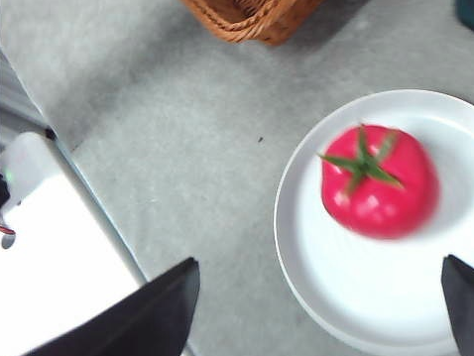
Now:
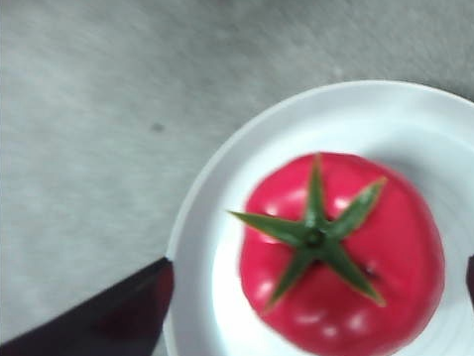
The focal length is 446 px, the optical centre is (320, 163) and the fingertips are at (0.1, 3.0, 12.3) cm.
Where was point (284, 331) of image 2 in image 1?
[349, 221]
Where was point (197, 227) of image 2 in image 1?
[291, 190]
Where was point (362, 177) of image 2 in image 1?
[386, 132]
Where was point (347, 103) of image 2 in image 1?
[377, 107]
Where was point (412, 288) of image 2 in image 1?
[419, 185]
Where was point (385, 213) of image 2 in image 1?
[401, 150]
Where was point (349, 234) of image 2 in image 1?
[382, 161]
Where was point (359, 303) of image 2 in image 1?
[391, 194]
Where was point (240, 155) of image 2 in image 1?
[314, 144]
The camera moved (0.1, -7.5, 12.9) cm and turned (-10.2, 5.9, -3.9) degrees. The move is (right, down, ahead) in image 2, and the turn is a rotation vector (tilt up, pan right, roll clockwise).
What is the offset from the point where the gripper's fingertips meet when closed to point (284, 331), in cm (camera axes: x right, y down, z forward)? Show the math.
Match in image 1: (349, 221)
Lens distortion: small
Without the rotation = (349, 221) rotated by (10.2, -5.9, 3.9) degrees = (302, 141)
Parallax in y = 141 - 331 = -190 px
Pixels from centre = 141 - 163 = -22 px
Depth = (focal length × move down - pixels from centre × move ahead) / parallax = (446 × (-7.5) - (-22) × 12.9) / (-190) = (-3345 - (-283.8)) / (-190) = -3061.2 / (-190) = 16.1 cm
Right of the camera = (x - centre x) × depth / focal length = (284 - 320) × 16.1 / 446 = -1.3 cm
Down from the camera = (y - centre y) × depth / focal length = (331 - 163) × 16.1 / 446 = 6.1 cm
Offset = (right, down, depth) - fingertips = (-1.3, 6.1, 16.1) - (0.1, 3.0, 12.3) = (-1.4, 3.1, 3.8) cm
Between the fingers? no
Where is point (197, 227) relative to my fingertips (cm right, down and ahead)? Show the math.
Match in image 1: (291, 190)
Lens distortion: small
Without the rotation = (291, 190) rotated by (10.2, -5.9, 3.9) degrees = (245, 106)
Parallax in y = 106 - 227 = -121 px
Pixels from centre = 106 - 163 = -57 px
Depth = (focal length × move down - pixels from centre × move ahead) / parallax = (446 × (-7.5) - (-57) × 12.9) / (-121) = (-3345 - (-735.3)) / (-121) = -2609.7 / (-121) = 21.6 cm
Right of the camera = (x - centre x) × depth / focal length = (197 - 320) × 21.6 / 446 = -6.0 cm
Down from the camera = (y - centre y) × depth / focal length = (227 - 163) × 21.6 / 446 = 3.1 cm
Offset = (right, down, depth) - fingertips = (-6.0, 3.1, 21.6) - (0.1, 3.0, 12.3) = (-6.1, 0.1, 9.3) cm
Between the fingers? no
